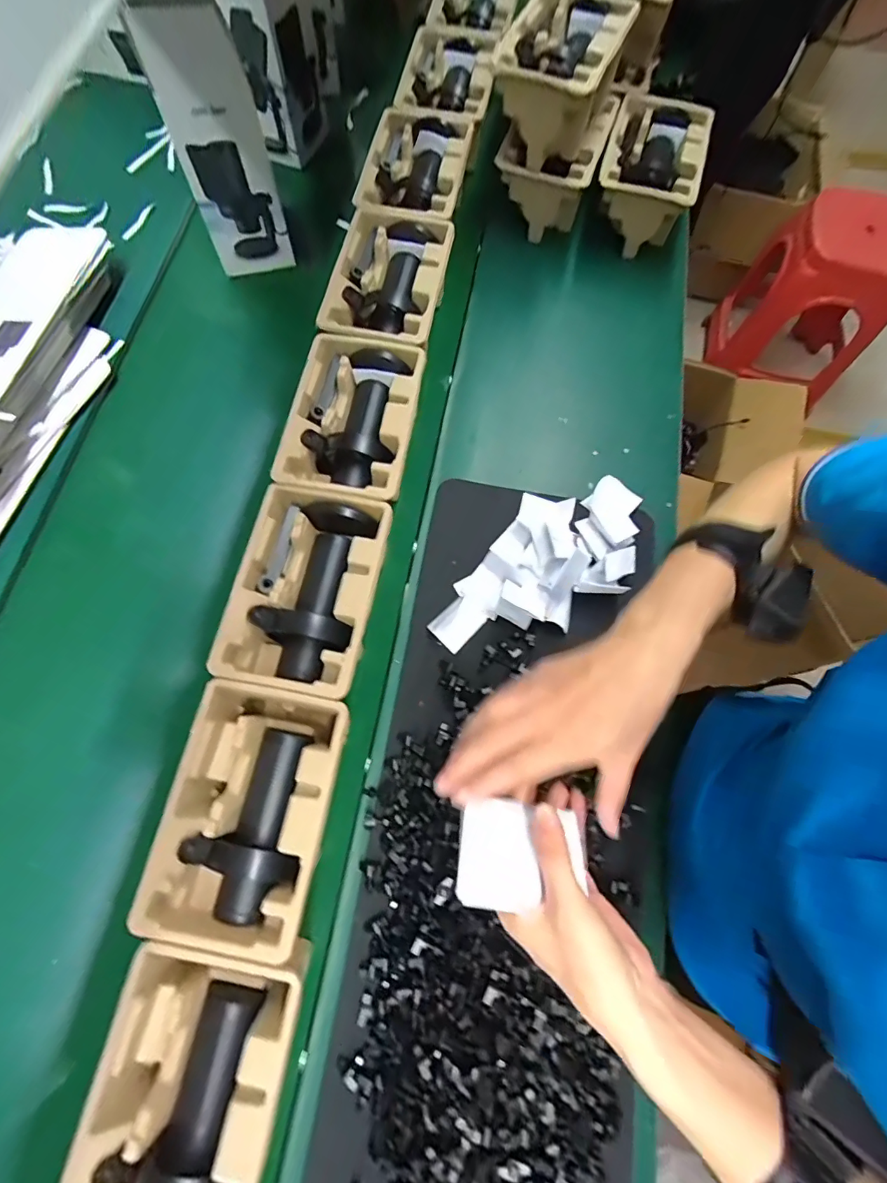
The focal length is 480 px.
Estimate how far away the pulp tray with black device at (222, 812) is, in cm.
49.0
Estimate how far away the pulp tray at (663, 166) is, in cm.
77.5
